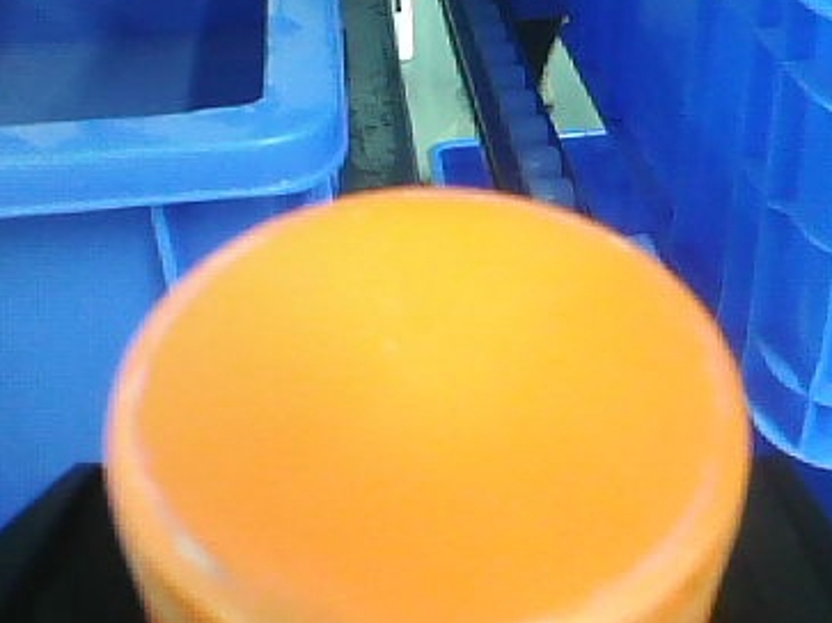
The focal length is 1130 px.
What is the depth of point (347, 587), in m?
0.069
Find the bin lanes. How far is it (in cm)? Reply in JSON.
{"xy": [496, 81], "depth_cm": 63.3}
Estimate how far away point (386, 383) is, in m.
0.081
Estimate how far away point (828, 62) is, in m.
0.313
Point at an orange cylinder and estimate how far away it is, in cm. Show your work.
Location: (427, 445)
Endpoints: (108, 498), (746, 498)
Span in the image = 746 - 108 = 638 px
Real span ≈ 4.4 cm
Distance = focal length · real span / span in the image = 1130 · 4.4 / 638 = 7.8 cm
